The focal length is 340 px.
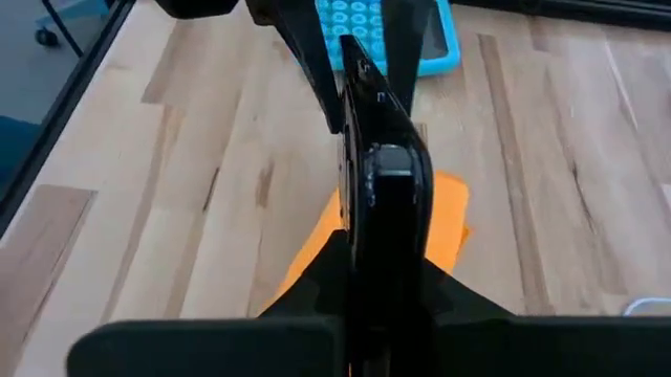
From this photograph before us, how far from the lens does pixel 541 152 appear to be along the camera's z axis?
0.323 meters

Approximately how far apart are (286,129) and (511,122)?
0.730 feet

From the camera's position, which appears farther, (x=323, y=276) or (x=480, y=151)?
(x=480, y=151)

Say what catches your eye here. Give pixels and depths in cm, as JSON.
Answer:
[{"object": "phone", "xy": [383, 178], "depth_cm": 5.7}]

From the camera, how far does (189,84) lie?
0.323 m

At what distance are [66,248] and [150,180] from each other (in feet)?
0.244

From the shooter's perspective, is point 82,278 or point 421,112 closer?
point 82,278

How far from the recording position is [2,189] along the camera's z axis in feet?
0.850

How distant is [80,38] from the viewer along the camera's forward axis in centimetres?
107.6

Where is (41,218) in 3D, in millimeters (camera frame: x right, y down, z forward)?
(-222, 22, 253)

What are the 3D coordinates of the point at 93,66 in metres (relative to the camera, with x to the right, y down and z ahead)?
(-0.233, -0.119, 0.323)

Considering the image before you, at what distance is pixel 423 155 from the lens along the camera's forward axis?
0.196 feet

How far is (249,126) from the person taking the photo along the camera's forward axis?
0.307 m

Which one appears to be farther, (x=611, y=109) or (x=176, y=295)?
(x=611, y=109)

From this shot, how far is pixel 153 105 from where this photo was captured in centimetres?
30.8

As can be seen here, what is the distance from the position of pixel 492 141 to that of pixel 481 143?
0.46 inches

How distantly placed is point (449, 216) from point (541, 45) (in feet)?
0.936

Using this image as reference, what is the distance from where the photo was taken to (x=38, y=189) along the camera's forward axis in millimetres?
263
